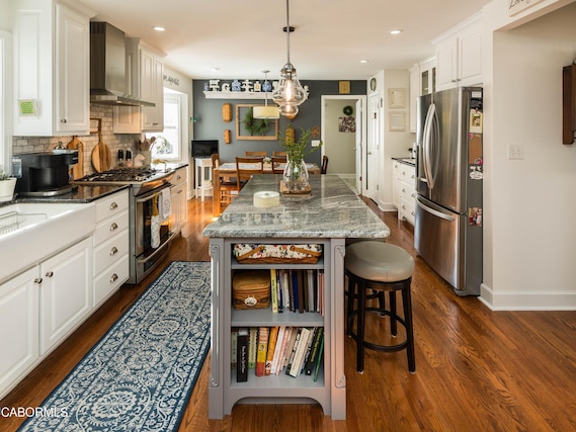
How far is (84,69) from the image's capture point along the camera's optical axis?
3.49 m

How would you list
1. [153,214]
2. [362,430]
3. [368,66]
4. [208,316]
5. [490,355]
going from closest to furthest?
[362,430] → [490,355] → [208,316] → [153,214] → [368,66]

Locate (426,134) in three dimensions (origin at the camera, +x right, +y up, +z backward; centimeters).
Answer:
(129, 76, -398)

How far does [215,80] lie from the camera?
8.24 m

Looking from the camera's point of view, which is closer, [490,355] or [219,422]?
[219,422]

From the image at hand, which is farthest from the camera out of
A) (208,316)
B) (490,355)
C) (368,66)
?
(368,66)

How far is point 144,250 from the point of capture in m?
3.93

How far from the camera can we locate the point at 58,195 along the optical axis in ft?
9.74

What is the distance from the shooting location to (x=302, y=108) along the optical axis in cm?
842

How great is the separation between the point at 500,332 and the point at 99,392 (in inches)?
98.8

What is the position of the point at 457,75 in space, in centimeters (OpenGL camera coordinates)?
(161, 134, -410)

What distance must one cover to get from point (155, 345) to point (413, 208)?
423cm

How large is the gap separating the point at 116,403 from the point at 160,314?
43.9 inches

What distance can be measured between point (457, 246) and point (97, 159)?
3.54m

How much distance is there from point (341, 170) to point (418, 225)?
22.3ft

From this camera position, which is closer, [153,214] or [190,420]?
[190,420]

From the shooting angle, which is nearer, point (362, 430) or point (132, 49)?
point (362, 430)

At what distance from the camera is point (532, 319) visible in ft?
10.3

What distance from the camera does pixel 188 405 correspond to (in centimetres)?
205

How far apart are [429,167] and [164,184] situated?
2.65 metres

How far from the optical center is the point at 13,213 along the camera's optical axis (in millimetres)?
2664

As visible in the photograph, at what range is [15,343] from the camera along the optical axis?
6.76ft

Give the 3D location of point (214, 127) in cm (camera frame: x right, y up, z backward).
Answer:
(-148, 176, -849)
